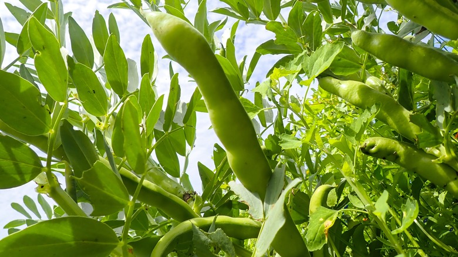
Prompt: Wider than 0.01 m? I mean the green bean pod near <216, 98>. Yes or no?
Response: yes

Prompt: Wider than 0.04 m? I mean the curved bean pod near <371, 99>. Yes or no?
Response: no

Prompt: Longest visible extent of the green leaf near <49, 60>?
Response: 0.063 m

